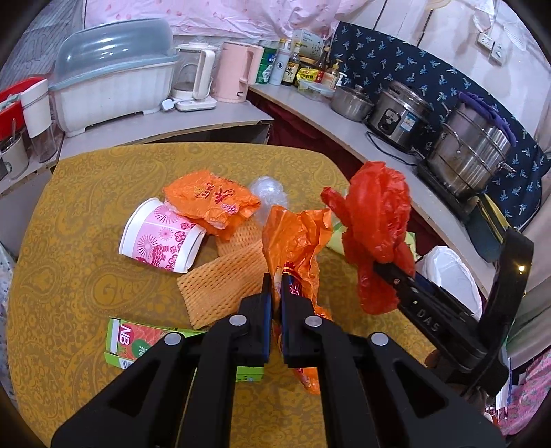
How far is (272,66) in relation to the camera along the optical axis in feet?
2.53

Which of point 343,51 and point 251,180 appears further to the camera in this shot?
point 343,51

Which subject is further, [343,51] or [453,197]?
[343,51]

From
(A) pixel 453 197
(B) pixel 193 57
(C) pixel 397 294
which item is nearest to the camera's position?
(C) pixel 397 294

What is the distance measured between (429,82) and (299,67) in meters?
0.66

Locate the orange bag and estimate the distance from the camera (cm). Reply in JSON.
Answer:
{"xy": [296, 238], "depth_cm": 11.6}

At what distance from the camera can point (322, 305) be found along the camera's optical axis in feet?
0.83

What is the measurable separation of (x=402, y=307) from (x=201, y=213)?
0.704ft

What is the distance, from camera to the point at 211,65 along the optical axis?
47.7 cm

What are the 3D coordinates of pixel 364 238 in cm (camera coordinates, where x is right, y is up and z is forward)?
(7.0, -1.2, 15.8)

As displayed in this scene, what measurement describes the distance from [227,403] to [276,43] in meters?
1.23

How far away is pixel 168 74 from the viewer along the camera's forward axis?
43.9 centimetres

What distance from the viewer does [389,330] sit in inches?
9.82

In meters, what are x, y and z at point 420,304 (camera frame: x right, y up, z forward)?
(0.100, -0.056, 0.114)

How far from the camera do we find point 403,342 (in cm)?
24.0

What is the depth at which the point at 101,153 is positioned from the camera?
30.7cm

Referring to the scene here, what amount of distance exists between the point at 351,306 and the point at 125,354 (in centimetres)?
27.9

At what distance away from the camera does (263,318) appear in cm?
7.9
